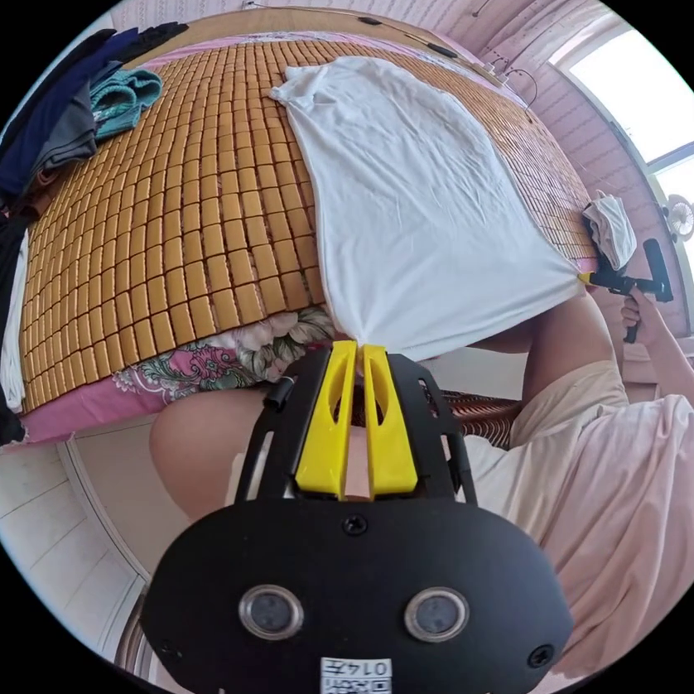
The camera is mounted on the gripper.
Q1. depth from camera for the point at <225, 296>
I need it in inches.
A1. 7.8

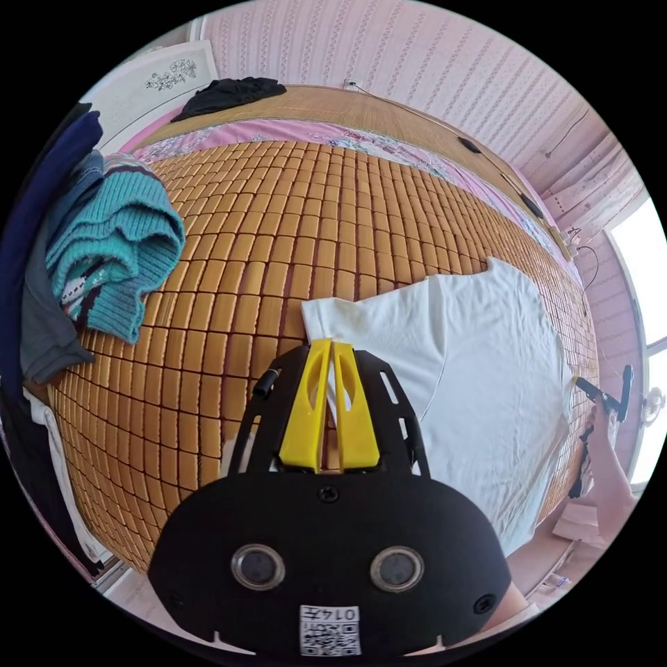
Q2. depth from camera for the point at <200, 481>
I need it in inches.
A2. 4.8

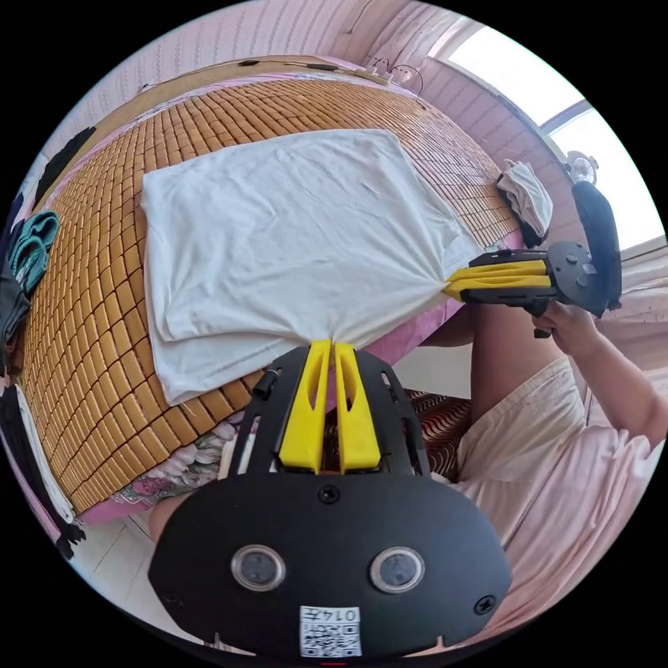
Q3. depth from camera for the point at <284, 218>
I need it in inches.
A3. 7.4

